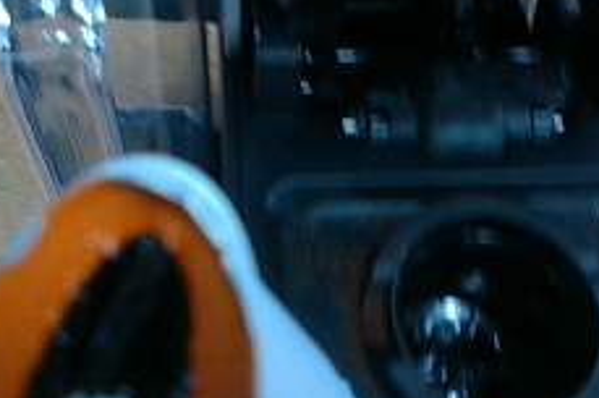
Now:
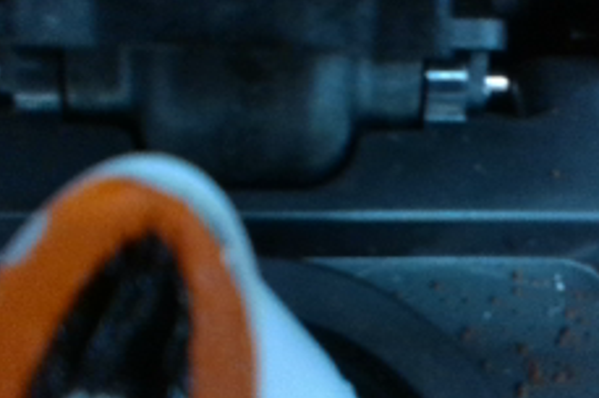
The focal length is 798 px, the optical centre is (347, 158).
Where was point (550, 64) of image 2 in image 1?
[580, 114]
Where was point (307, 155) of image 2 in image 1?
[491, 152]
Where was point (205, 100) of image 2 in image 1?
[452, 130]
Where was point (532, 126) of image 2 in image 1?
[577, 139]
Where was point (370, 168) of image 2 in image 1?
[515, 158]
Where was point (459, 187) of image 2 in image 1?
[552, 163]
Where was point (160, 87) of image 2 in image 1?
[433, 126]
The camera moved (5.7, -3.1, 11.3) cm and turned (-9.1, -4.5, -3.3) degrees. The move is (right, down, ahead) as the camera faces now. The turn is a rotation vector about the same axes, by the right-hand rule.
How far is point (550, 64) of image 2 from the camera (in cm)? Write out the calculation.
Match in image 1: (580, 114)
Lens distortion: small
Without the rotation = (580, 114) rotated by (9.1, 4.5, 3.3) degrees = (662, -2)
Shift in x = 662 - 550 = 112 px
Pixels from centre = 662 - 347 = 315 px
Depth = (focal length * move right - pixels from centre * move ahead) / shift = (798 * 5.7 - 315 * 11.3) / 112 = (4548.6 - 3559.5) / 112 = 989.1 / 112 = 8.8 cm
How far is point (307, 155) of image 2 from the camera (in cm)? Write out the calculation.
Match in image 1: (491, 152)
Lens distortion: small
Without the rotation = (491, 152) rotated by (9.1, 4.5, 3.3) degrees = (563, 33)
Shift in x = 563 - 307 = 256 px
Pixels from centre = 563 - 347 = 216 px
Depth = (focal length * move right - pixels from centre * move ahead) / shift = (798 * 5.7 - 216 * 11.3) / 256 = (4548.6 - 2440.8) / 256 = 2107.8 / 256 = 8.2 cm
